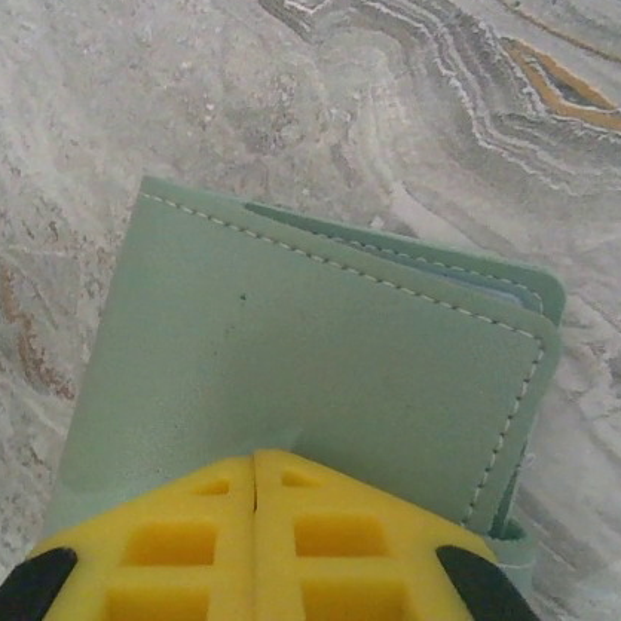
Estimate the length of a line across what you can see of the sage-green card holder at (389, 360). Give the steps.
Physical size ≈ 7.5 cm
Edges: (91, 355), (535, 410)
Size in pixels = √((535 − 91)² + (410 − 355)²) = 447 px
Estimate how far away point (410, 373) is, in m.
0.084
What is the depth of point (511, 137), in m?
0.095
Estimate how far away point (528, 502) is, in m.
0.093
